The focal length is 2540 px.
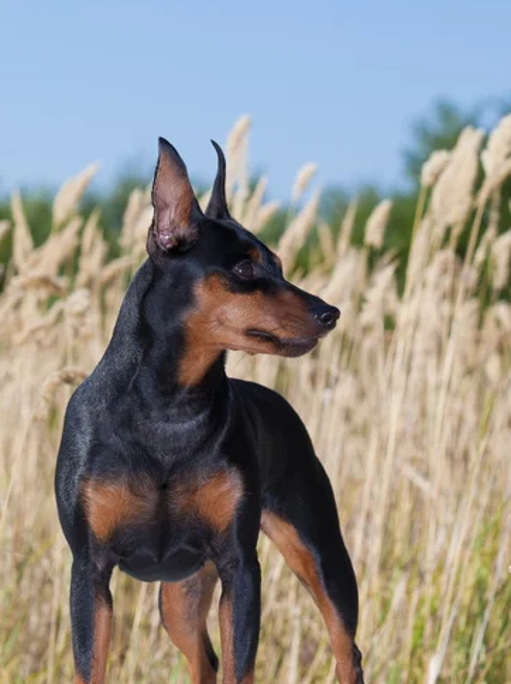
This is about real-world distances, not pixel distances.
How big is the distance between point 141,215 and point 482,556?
1649 mm

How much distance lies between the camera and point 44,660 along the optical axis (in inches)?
336

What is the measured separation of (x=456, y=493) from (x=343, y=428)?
47 cm

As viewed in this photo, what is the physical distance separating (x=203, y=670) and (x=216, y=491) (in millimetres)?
892

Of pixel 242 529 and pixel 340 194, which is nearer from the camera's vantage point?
pixel 242 529

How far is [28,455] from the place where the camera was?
9.36 meters

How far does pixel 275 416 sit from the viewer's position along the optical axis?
530 centimetres

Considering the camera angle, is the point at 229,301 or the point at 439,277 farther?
the point at 439,277

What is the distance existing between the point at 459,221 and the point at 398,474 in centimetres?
141

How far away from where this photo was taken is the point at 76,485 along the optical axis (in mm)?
4471

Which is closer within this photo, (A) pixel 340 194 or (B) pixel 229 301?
(B) pixel 229 301

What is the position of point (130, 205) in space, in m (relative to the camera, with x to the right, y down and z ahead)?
(-0.45, -0.49, 9.10)

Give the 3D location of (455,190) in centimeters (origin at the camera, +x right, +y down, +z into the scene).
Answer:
(59, -45, 748)

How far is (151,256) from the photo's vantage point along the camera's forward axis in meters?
4.60

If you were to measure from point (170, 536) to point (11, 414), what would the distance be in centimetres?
530

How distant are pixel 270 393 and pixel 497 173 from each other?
230 cm

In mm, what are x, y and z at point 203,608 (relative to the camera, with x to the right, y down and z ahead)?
(-109, 561, 5350)

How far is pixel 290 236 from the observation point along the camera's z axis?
318 inches

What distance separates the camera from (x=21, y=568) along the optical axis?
26.5ft

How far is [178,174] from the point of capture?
14.9ft

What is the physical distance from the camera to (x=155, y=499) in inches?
177

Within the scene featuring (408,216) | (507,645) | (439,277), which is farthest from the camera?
(408,216)

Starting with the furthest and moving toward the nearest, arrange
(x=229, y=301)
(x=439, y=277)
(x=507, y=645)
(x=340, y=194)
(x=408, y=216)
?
(x=340, y=194)
(x=408, y=216)
(x=439, y=277)
(x=507, y=645)
(x=229, y=301)
